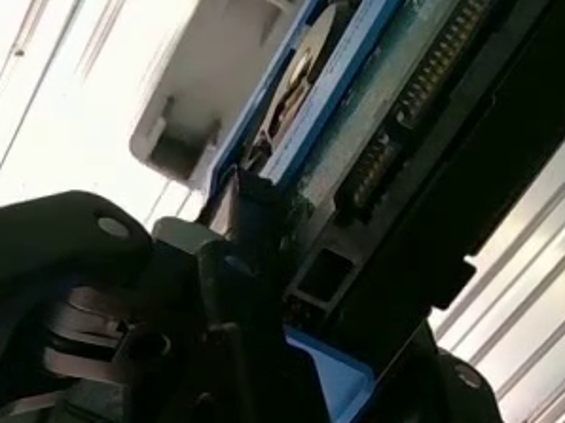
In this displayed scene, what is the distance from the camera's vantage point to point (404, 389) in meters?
0.13

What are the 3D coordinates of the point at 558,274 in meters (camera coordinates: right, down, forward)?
(0.203, 0.047, 0.556)

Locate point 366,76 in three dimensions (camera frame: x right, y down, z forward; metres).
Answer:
(0.016, -0.025, 0.145)

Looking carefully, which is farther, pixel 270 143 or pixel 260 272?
pixel 270 143

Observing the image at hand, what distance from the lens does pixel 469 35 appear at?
0.11m

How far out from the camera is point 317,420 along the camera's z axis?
89 millimetres

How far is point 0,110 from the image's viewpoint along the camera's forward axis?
0.50 m

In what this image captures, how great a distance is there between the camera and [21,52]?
0.48 metres

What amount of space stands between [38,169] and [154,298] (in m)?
0.43

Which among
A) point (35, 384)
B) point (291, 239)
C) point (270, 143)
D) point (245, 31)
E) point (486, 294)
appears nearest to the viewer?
point (35, 384)

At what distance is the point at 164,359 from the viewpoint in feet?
0.38

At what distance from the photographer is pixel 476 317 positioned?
570mm

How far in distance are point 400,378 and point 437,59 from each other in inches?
2.17

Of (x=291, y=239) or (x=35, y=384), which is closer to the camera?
(x=35, y=384)

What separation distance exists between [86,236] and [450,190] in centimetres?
5.5

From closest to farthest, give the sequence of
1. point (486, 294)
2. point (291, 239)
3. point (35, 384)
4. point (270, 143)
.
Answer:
point (35, 384)
point (291, 239)
point (270, 143)
point (486, 294)

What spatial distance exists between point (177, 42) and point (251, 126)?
0.27 m

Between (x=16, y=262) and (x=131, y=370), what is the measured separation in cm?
2.7

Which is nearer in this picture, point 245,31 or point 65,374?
point 65,374

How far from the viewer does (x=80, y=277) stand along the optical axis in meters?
0.10

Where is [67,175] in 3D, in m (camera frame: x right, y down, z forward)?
(-0.147, -0.024, 0.516)

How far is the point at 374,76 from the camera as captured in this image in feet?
0.46

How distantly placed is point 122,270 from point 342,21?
102 mm
